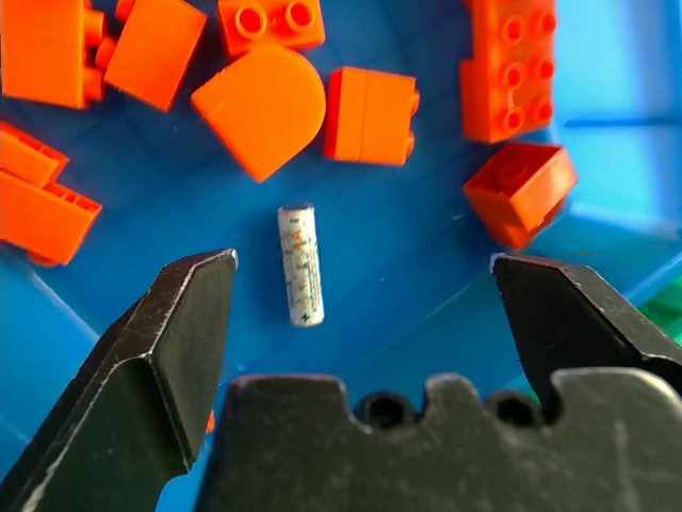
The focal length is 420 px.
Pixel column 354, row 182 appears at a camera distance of 6.6 inches.
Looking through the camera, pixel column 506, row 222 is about 6.9 inches away.
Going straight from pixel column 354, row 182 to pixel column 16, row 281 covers 4.7 inches.
